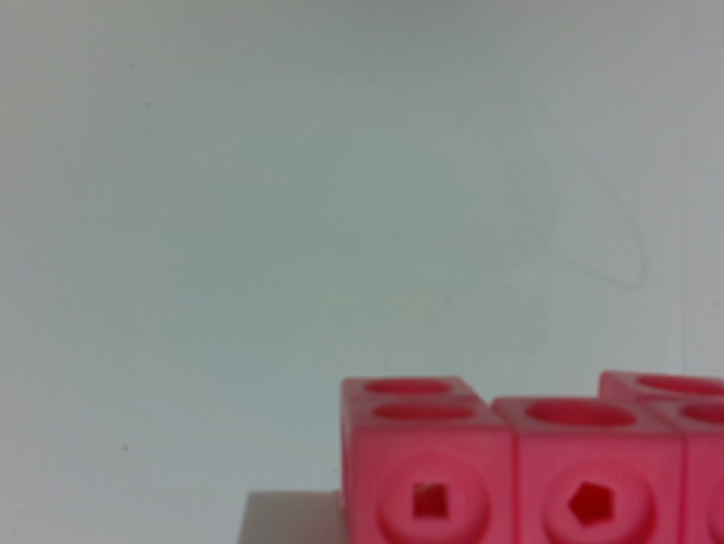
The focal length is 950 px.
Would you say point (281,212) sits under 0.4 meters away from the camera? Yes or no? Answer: Yes
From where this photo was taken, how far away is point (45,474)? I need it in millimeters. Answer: Roughly 272 millimeters
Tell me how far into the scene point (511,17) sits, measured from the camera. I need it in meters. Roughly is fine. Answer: Roughly 0.27 meters
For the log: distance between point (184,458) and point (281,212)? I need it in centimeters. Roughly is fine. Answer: Roughly 8 centimeters
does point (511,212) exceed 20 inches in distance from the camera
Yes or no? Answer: No
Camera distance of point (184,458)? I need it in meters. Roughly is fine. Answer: Roughly 0.27 meters
